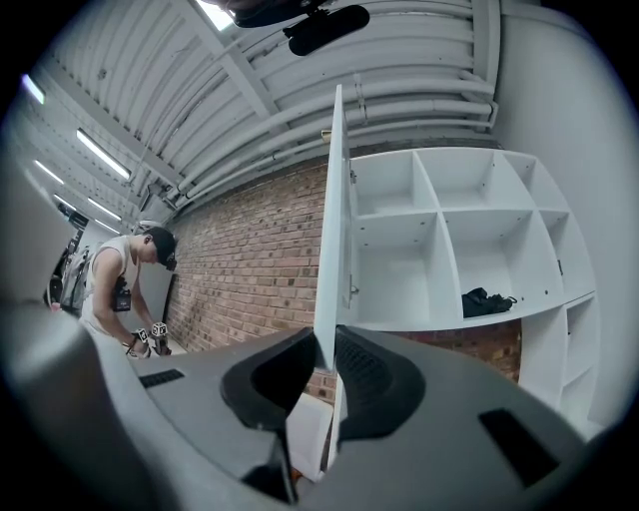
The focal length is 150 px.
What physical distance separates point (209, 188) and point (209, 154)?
1.629 feet

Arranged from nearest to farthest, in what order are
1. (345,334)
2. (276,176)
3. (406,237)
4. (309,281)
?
(345,334) → (406,237) → (309,281) → (276,176)

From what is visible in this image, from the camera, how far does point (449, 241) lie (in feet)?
1.08

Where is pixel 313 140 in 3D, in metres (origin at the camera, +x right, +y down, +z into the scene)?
(-0.096, -0.952, 1.105)

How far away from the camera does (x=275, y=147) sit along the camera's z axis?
1.10m

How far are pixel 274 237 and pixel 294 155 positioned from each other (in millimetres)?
853

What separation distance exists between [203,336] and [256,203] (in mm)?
1201

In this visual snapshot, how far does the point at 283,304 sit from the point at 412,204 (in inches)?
33.19

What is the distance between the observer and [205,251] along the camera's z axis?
50.62 inches

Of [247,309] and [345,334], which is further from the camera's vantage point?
[247,309]

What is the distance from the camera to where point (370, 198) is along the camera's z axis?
750 millimetres

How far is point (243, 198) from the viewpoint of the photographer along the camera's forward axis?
1378 millimetres

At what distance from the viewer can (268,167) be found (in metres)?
1.39

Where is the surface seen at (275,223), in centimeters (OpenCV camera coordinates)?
(-35.4, -21.4, 104.8)

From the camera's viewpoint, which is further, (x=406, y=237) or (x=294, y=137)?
(x=294, y=137)

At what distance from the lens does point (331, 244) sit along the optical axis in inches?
4.83

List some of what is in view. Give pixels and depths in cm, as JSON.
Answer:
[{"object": "open white cabinet", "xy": [459, 251], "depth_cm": 50.8}]

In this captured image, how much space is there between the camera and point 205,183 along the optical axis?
142.0cm
